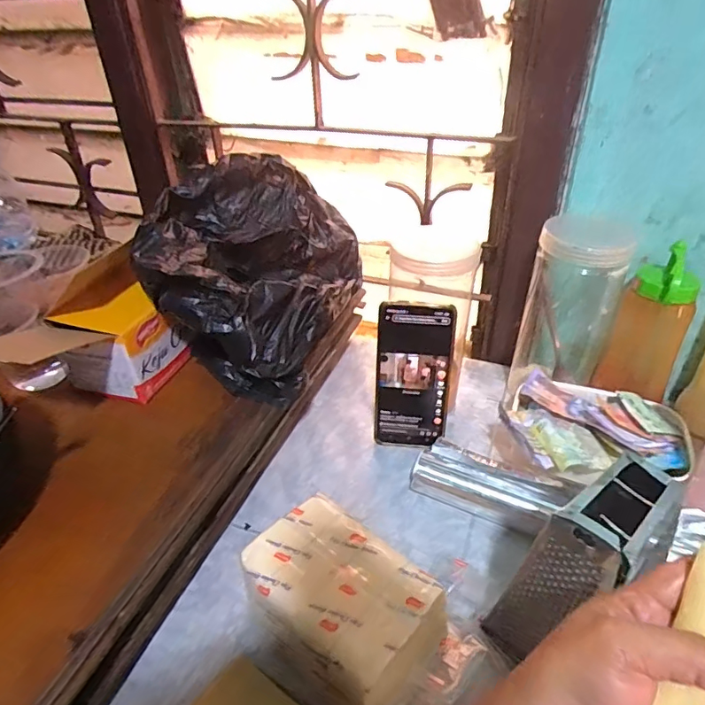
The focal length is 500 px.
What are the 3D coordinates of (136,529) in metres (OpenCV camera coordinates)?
(-0.166, 0.136, 0.387)

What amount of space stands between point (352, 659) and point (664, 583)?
0.18m

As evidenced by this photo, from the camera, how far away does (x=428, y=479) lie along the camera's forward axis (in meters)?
0.49

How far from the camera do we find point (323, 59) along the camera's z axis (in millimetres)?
569

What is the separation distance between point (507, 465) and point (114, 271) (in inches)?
17.74

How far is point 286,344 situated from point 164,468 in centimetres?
16.0

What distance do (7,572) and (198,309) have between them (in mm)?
241

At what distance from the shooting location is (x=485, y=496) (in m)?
0.47

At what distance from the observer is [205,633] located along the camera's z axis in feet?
1.32

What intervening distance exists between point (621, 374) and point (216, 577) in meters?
0.48

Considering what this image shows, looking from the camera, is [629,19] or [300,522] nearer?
[300,522]

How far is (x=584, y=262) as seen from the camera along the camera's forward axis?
0.50m

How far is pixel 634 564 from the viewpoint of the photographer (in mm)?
271

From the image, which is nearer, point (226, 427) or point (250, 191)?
point (226, 427)

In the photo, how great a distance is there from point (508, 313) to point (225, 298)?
1.259 feet

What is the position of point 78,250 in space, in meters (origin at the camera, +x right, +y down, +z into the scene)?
(-0.454, -0.169, 0.833)

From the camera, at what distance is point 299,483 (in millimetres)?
525

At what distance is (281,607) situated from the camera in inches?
13.68

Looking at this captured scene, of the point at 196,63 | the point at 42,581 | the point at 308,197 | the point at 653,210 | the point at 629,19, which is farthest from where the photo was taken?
the point at 196,63

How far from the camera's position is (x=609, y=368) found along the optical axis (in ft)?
1.91

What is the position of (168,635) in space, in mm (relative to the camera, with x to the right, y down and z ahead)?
(-147, 227, 403)

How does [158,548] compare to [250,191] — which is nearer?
[158,548]

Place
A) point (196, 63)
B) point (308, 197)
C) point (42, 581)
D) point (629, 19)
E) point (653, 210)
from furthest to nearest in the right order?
point (196, 63), point (308, 197), point (653, 210), point (629, 19), point (42, 581)
